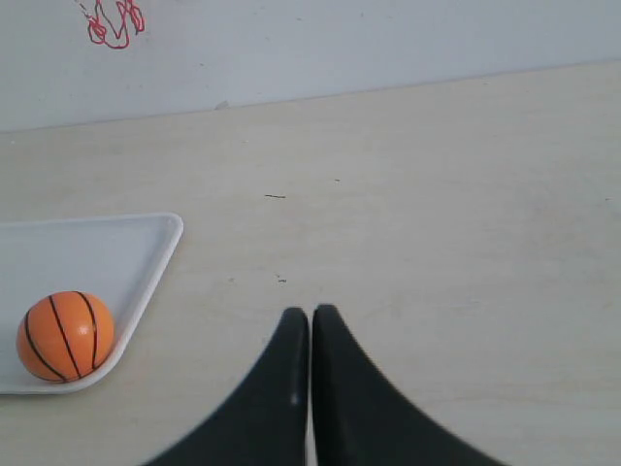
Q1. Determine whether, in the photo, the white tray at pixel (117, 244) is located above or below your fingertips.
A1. above

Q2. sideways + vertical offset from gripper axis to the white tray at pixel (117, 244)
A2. left: 17.7 cm, down: 11.4 cm

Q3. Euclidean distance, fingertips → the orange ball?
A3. 25.1 cm

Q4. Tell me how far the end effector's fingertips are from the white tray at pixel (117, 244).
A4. 38.0 cm

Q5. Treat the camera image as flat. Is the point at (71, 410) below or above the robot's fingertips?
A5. below

